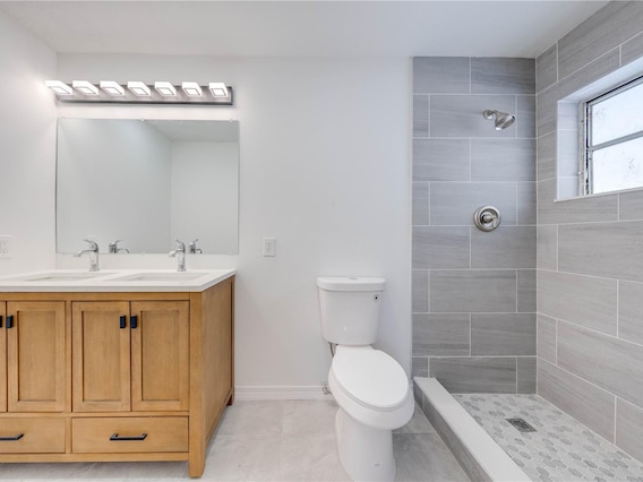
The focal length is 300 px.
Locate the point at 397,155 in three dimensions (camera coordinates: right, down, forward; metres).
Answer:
(0.48, -0.54, 1.93)

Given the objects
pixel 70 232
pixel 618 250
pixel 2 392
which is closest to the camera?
pixel 2 392

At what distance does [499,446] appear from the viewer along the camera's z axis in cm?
139

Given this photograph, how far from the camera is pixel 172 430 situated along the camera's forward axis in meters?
1.26

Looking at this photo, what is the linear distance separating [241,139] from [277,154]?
25 cm

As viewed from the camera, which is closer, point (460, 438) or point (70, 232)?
point (460, 438)

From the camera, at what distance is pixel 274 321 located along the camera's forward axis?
1.90 m

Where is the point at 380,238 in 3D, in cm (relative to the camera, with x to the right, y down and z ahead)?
(37, -2, 193)

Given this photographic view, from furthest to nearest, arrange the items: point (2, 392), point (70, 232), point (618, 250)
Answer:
point (70, 232)
point (618, 250)
point (2, 392)

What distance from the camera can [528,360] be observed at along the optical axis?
76.5 inches

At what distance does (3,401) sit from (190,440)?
79cm

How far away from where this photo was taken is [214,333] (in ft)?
4.82

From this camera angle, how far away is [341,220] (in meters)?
1.92

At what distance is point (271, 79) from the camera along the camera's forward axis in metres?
1.88

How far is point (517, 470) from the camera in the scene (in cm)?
120

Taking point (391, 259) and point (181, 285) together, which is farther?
point (391, 259)

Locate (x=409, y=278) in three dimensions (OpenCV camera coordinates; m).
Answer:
(0.56, 0.24, 1.94)

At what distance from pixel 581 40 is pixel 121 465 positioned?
312 cm

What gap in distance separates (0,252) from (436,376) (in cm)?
253

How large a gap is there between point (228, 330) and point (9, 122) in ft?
5.29

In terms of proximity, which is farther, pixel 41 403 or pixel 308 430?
pixel 308 430

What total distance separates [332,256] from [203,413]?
1.08 metres

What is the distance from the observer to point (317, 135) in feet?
6.24
